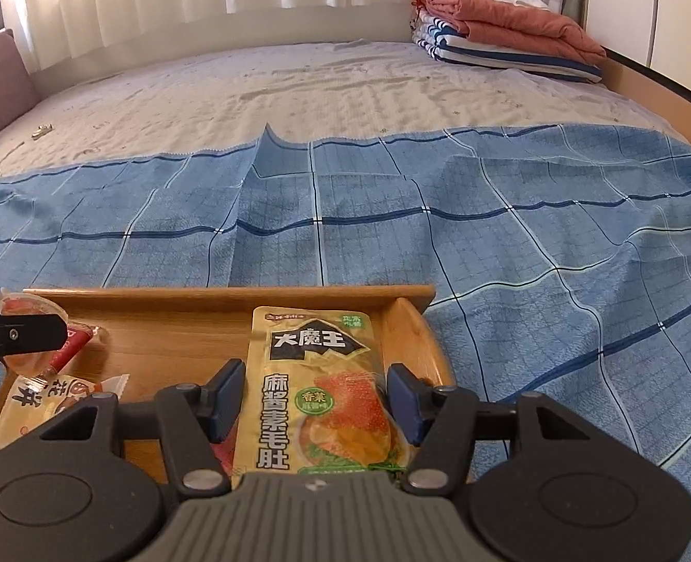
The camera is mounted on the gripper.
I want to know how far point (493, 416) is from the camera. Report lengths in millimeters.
85 mm
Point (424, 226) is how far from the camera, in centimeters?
36.3 cm
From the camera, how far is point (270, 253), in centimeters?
34.4 cm
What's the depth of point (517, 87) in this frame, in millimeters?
784 mm
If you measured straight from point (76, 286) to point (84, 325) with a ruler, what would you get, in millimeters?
89 mm
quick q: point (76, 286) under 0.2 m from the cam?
no
